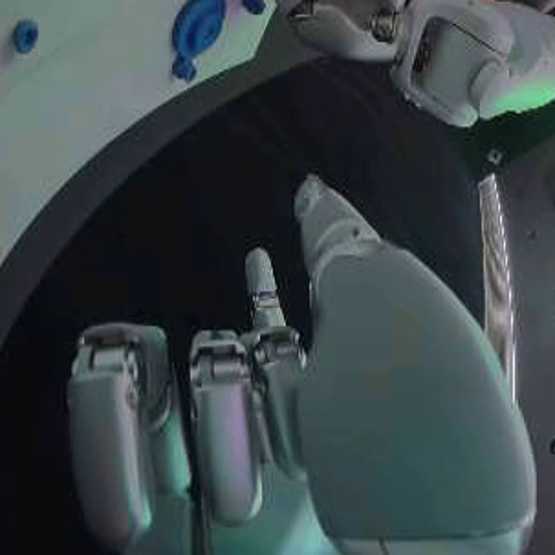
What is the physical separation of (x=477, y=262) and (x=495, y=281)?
191 millimetres

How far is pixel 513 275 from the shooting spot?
1.278m

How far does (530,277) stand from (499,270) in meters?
0.275

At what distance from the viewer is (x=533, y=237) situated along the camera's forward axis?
1238 millimetres

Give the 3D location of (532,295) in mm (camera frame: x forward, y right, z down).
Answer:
(1086, 1713, 54)

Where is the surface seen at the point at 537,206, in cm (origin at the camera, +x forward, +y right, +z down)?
(130.0, 215.2, -57.4)

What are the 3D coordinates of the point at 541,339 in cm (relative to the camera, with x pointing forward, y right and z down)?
(91.6, 160.1, 27.2)

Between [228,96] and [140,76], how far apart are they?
0.248 meters

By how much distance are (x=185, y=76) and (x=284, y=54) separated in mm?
318

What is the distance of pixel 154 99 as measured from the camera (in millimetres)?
239

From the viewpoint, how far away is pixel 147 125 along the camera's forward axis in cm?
28.3

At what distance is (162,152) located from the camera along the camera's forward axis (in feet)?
1.144

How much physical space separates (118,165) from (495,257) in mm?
2297

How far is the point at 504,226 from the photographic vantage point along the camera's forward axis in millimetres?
1537

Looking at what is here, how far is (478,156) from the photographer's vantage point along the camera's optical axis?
2.026 m

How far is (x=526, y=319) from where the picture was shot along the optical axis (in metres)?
1.058

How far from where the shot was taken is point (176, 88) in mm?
259
